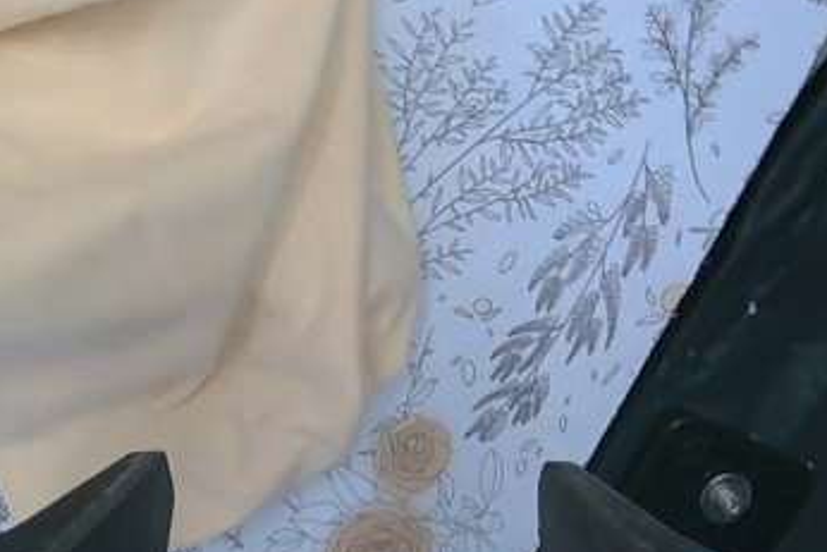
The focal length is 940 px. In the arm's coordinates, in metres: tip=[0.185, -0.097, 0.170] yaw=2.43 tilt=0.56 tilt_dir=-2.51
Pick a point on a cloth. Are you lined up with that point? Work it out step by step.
Cloth: pixel (82, 111)
Going straight down, the gripper lands at: (295, 284)
Gap right in the image ≈ -0.054 m
Gap up in the image ≈ 0.049 m
Image right, in the arm's axes = (cos(yaw), sin(yaw)) = (cos(2.43), sin(2.43)) = (-0.757, 0.653)
Image up, in the arm's axes = (-sin(yaw), cos(yaw)) = (-0.653, -0.757)
Move = gap right × image right + gap up × image up = -0.054 × (-0.757, 0.653) + 0.049 × (-0.653, -0.757) = (0.009, -0.072) m
Target = tip + move = (0.185, -0.097) + (0.009, -0.072) = (0.194, -0.169) m
Length of the move = √(0.009² + (-0.072)²) = 0.073 m
Lined up (within 0.02 m)? 0.073 ≥ 0.02, so no
